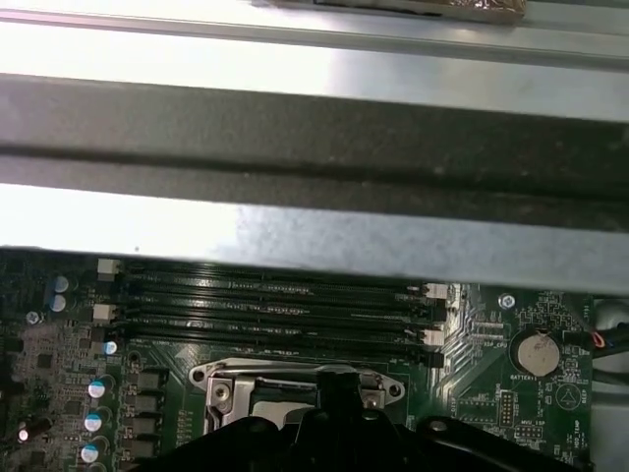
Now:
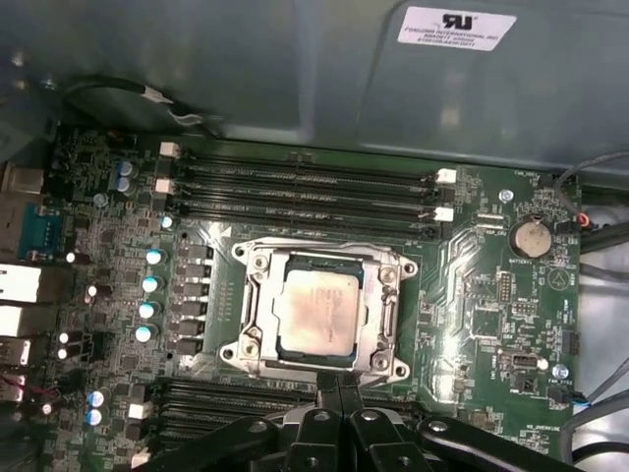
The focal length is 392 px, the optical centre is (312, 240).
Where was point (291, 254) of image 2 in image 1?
[257, 380]
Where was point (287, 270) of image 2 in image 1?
[252, 401]
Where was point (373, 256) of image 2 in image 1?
hidden
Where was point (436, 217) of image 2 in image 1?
[425, 341]
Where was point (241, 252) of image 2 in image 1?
[200, 375]
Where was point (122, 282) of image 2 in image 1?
[63, 414]
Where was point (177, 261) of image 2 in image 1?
[126, 387]
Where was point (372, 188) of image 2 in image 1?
[351, 297]
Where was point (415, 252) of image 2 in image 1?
[401, 370]
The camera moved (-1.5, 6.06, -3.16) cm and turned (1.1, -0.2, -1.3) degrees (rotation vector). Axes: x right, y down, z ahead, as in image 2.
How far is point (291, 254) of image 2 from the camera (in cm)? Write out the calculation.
Match in image 1: (257, 380)
Lens distortion: small
Corrected for the turn = (257, 380) rotated by (-1.1, 0.2, 1.3) degrees = (255, 387)
Disparity in y = 387 - 254 = 133 px
Pixels from centre = 387 - 240 = 147 px
Depth = (focal length · move down - pixels from centre · move ahead) / disparity = (392 · 6.06 - 147 · (-3.16)) / 133 = (2375.52 - (-464.52)) / 133 = 2840.04 / 133 = 21.4 cm
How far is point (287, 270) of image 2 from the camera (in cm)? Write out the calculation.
Match in image 1: (252, 401)
Lens distortion: small
Corrected for the turn = (252, 401) rotated by (-1.1, 0.2, 1.3) degrees = (249, 408)
Disparity in y = 408 - 270 = 138 px
Pixels from centre = 408 - 240 = 168 px
Depth = (focal length · move down - pixels from centre · move ahead) / disparity = (392 · 6.06 - 168 · (-3.16)) / 138 = (2375.52 - (-530.88)) / 138 = 2906.4 / 138 = 21.1 cm
